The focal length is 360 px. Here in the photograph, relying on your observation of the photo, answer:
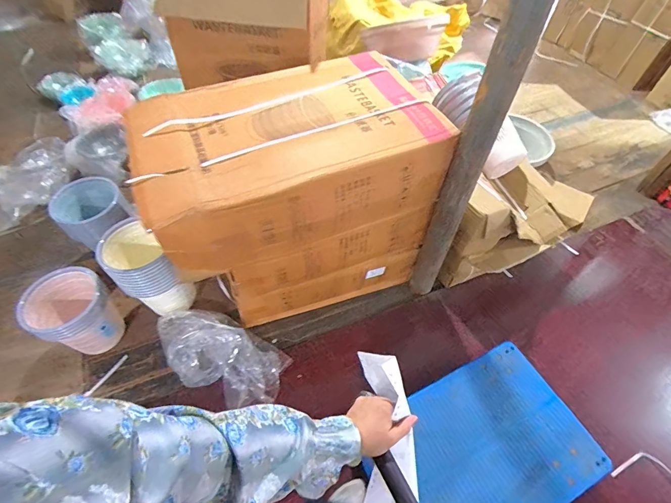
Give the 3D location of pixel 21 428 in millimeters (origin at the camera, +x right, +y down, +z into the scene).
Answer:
(-189, 107, 219)

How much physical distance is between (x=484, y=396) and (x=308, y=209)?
91.8 cm

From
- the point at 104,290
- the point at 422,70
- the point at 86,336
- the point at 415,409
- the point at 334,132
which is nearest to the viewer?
the point at 334,132

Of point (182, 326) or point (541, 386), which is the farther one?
point (182, 326)

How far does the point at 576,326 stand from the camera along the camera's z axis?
5.481ft

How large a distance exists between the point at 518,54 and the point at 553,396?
1.120m

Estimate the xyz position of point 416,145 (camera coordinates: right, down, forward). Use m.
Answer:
(0.231, -0.305, 1.044)

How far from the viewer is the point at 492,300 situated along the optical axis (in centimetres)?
171.6

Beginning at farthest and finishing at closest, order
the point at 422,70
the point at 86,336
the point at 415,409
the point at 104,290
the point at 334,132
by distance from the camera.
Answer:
the point at 422,70 > the point at 104,290 > the point at 86,336 > the point at 415,409 > the point at 334,132

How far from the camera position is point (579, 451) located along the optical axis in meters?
1.196

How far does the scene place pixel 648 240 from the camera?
2007mm

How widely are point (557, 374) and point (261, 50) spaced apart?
1.756 metres

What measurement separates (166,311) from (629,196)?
2649mm

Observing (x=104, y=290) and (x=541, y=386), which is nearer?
(x=541, y=386)

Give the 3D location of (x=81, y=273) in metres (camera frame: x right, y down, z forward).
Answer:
(-1.038, 0.092, 1.485)

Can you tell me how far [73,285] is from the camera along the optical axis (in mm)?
1501

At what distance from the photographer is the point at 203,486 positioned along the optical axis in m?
0.334

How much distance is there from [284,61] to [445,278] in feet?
3.811

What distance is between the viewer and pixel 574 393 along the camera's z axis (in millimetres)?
1446

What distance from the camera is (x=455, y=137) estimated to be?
3.533 feet

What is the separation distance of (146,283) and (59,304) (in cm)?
46.8

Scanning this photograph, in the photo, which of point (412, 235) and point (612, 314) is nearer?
point (412, 235)

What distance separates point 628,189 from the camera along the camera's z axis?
2.245m
